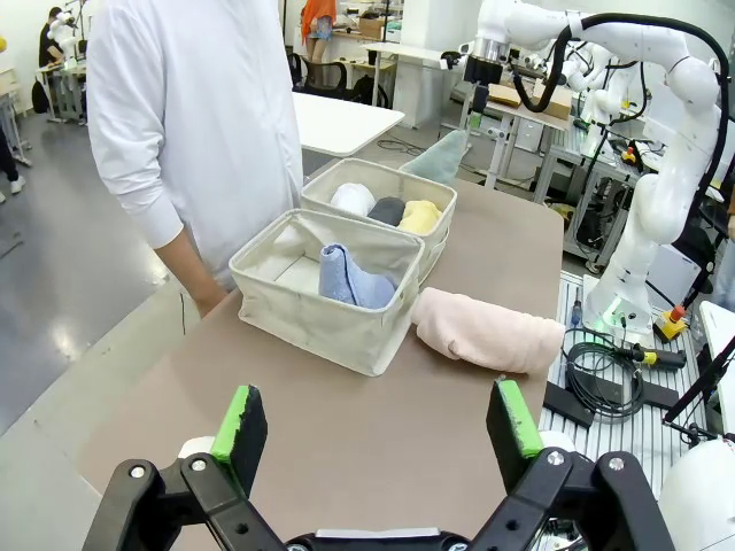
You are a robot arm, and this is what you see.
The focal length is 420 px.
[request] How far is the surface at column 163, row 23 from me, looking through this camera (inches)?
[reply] 19.9
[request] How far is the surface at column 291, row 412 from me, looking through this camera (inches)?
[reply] 23.2
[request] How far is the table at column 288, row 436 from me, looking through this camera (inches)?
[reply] 21.9
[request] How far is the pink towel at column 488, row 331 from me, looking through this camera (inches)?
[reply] 25.2
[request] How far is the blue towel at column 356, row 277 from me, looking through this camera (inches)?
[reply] 24.7
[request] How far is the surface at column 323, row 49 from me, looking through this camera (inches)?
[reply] 147.0
